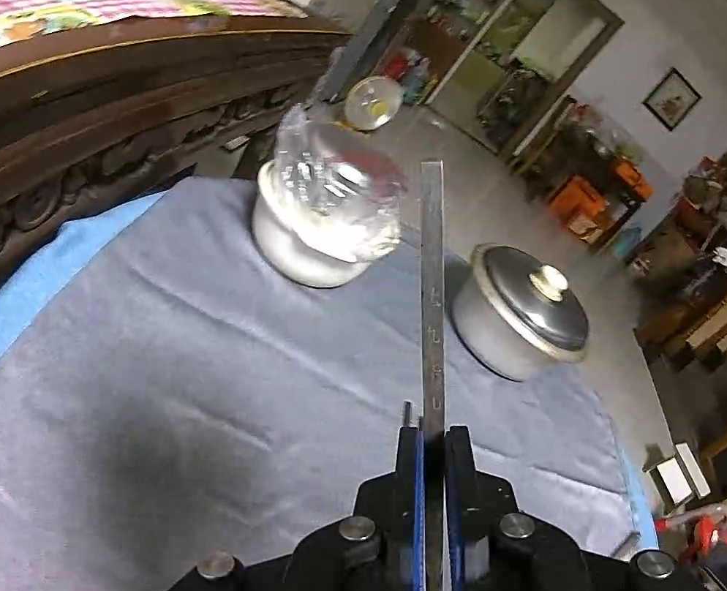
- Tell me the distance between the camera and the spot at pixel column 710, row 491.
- The depth is 1.57 meters.
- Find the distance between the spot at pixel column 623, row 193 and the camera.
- About 3.61 meters from the camera.
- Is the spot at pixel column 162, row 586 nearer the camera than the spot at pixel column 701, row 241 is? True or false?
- True.
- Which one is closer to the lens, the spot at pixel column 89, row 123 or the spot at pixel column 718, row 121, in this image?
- The spot at pixel column 89, row 123 is nearer the lens.
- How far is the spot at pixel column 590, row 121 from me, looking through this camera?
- 3.77 meters.
